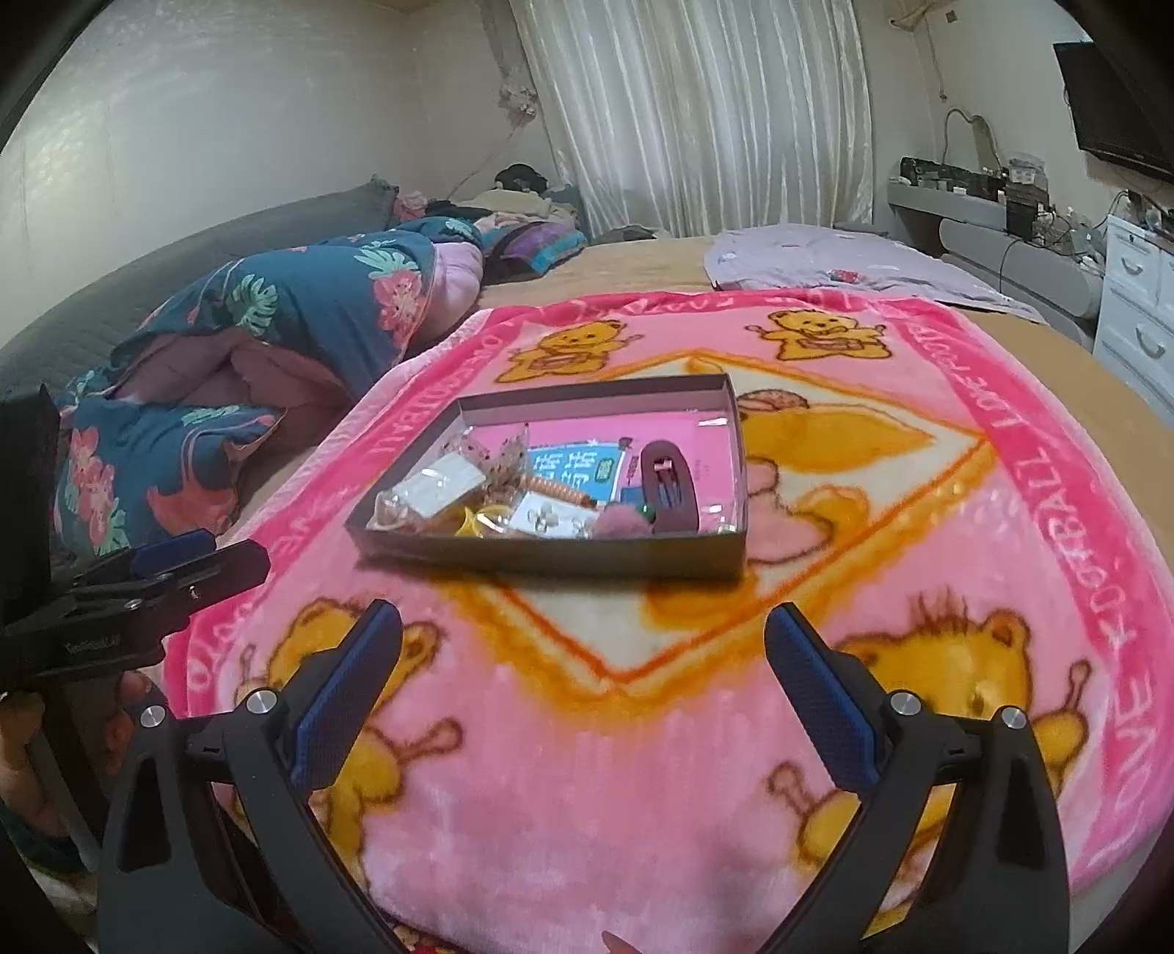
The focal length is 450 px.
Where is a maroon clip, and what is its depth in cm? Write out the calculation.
Pixel: (666, 478)
Opposite edges: (644, 494), (692, 483)
Apparent size = √((692 - 644)² + (494 - 483)²) = 49 px
Physical size ≈ 3.3 cm
Depth = focal length · physical size / apparent size = 450 · 3.3 / 49 = 30.3 cm
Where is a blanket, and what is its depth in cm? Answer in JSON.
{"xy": [572, 759], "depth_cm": 18.8}
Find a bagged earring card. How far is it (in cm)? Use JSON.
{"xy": [609, 478], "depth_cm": 37.1}
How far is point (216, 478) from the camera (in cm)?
45.6
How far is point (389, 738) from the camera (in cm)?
20.7
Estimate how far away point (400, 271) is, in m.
0.68
